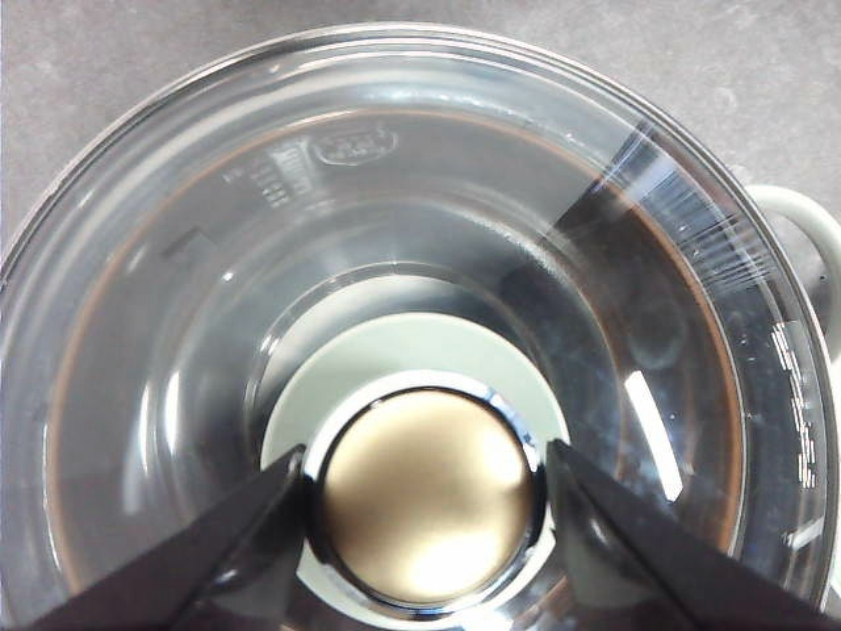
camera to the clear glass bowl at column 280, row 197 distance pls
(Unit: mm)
Around 213 mm

